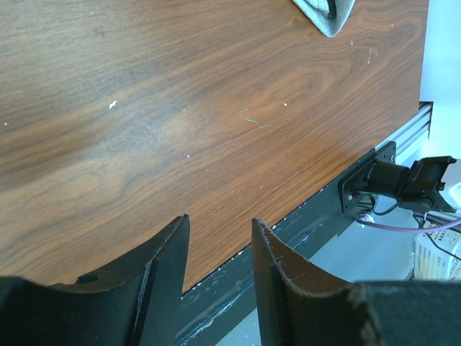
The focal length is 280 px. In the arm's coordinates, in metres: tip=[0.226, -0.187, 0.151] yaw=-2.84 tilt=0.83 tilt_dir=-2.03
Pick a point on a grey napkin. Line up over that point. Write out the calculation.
Grey napkin: pixel (328, 14)
Going straight down, the gripper lands at: (130, 167)
Gap right in the picture: about 0.267 m
Gap up in the picture: about 0.167 m
Picture right, in the arm's axes = (cos(yaw), sin(yaw)) = (cos(-2.84), sin(-2.84)) = (-0.955, -0.297)
Picture up, in the arm's axes = (-sin(yaw), cos(yaw)) = (0.297, -0.955)
Move = gap right * picture right + gap up * picture up = 0.267 * (-0.955, -0.297) + 0.167 * (0.297, -0.955) = (-0.205, -0.239) m
New position = tip + move = (0.226, -0.187) + (-0.205, -0.239) = (0.021, -0.426) m
Distance to move = sqrt((-0.205)^2 + (-0.239)^2) = 0.315 m
Lined up to begin with (within 0.02 m)? 0.315 >= 0.02, so no
